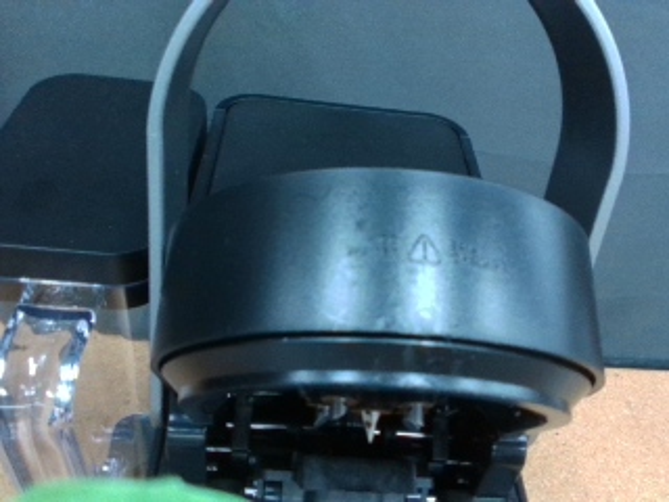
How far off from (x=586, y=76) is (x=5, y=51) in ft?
1.308

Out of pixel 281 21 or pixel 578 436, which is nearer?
pixel 281 21

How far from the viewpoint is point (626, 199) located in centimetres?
53.5

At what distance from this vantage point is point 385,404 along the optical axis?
0.151 metres

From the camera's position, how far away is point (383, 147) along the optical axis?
28.7cm

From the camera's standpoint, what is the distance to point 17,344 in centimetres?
22.0

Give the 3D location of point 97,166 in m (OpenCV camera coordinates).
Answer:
(-0.095, -0.032, 0.247)

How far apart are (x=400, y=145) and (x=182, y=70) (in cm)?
15.2

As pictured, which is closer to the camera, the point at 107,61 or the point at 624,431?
the point at 107,61

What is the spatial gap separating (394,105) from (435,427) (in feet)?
1.006

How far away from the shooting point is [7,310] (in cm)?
22.9

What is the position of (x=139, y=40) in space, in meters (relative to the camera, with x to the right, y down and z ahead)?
(-0.138, -0.140, 0.431)

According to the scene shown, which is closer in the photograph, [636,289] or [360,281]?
[360,281]

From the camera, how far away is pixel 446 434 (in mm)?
215

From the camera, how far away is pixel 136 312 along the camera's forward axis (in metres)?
0.239

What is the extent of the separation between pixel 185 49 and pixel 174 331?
64mm

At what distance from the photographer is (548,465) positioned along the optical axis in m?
0.532
